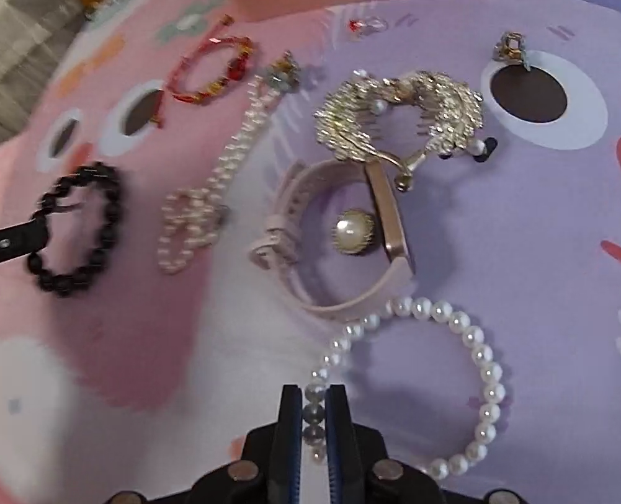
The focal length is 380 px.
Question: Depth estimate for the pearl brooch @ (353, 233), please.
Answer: 15.3 cm

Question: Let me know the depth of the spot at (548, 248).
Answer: 13.0 cm

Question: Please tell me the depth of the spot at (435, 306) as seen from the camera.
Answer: 13.6 cm

